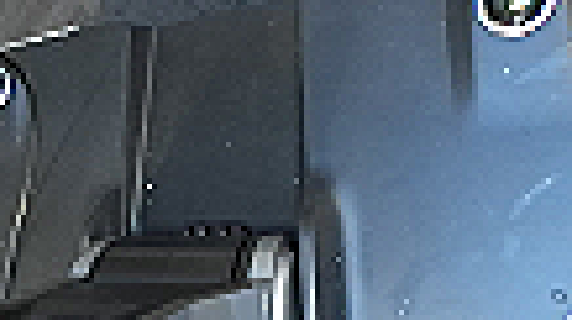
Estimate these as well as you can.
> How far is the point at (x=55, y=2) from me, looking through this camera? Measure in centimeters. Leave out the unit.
80.6
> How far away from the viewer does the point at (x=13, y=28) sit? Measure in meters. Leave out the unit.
0.812
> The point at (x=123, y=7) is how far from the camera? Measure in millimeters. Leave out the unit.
789
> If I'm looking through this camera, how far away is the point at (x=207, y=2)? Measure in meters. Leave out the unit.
0.768
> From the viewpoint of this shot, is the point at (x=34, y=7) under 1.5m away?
Yes
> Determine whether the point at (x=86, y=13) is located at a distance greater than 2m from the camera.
No
